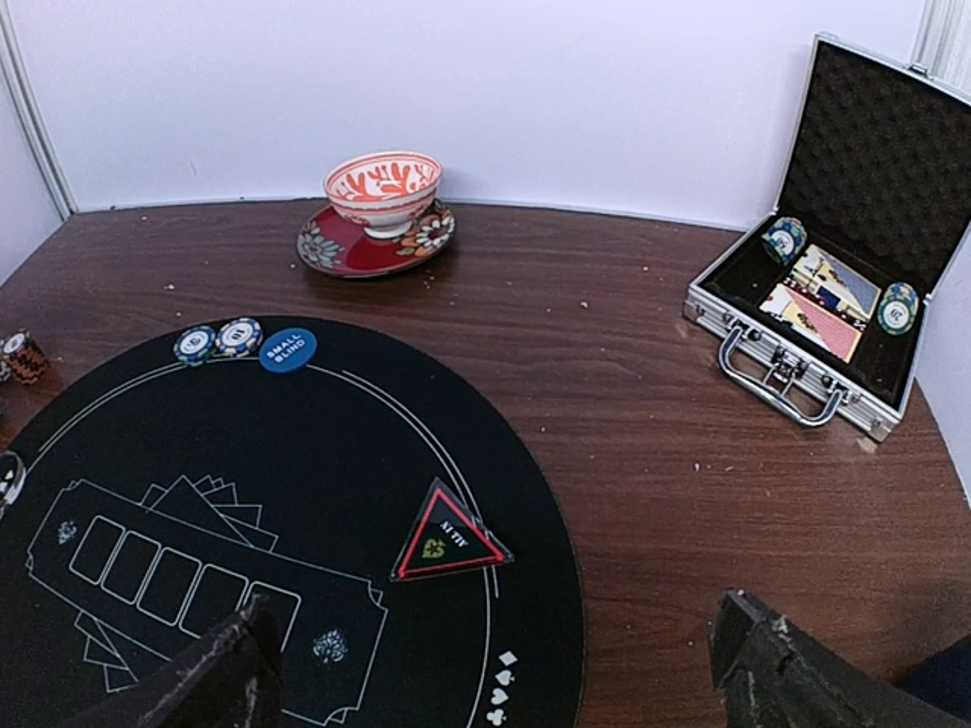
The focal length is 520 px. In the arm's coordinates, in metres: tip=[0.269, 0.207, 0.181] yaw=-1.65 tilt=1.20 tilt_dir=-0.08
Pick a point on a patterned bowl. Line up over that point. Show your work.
Patterned bowl: at (392, 200)
Spot straight below the gripper: (505, 714)
Offset right in the image ≈ -0.089 m
Offset up in the image ≈ 0.378 m
Image right, in the arm's axes = (cos(yaw), sin(yaw)) = (cos(-1.65), sin(-1.65)) = (-0.079, -0.997)
Image up, in the arm's axes = (-sin(yaw), cos(yaw)) = (0.997, -0.079)
Move = offset right × image right + offset up × image up = -0.089 × (-0.079, -0.997) + 0.378 × (0.997, -0.079) = (0.384, 0.059) m
Goal = tip + move = (0.269, 0.207) + (0.384, 0.059) = (0.653, 0.266) m
Distance to move = √(0.384² + 0.059²) = 0.389 m
Lined up already (within 0.02 m)? 0.389 ≥ 0.02, so no
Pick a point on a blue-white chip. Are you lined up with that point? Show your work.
Blue-white chip: at (289, 349)
Spot straight below the gripper: (505, 714)
Offset right in the image ≈ -0.165 m
Offset up in the image ≈ 0.253 m
Image right, in the arm's axes = (cos(yaw), sin(yaw)) = (cos(-1.65), sin(-1.65)) = (-0.079, -0.997)
Image up, in the arm's axes = (-sin(yaw), cos(yaw)) = (0.997, -0.079)
Move = offset right × image right + offset up × image up = -0.165 × (-0.079, -0.997) + 0.253 × (0.997, -0.079) = (0.265, 0.145) m
Goal = tip + move = (0.269, 0.207) + (0.265, 0.145) = (0.534, 0.352) m
Distance to move = √(0.265² + 0.145²) = 0.302 m
Lined up (within 0.02 m)? 0.302 ≥ 0.02, so no
